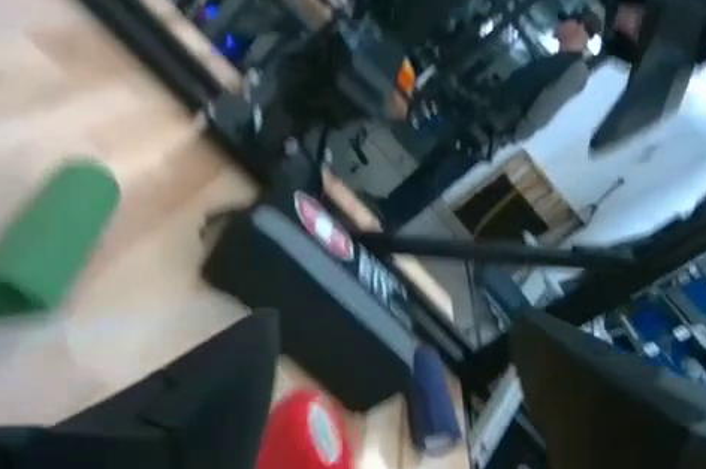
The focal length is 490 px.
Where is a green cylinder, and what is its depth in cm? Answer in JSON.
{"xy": [17, 280], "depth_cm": 20.5}
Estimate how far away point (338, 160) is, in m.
3.667
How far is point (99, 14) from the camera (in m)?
0.485
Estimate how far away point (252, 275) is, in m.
0.338
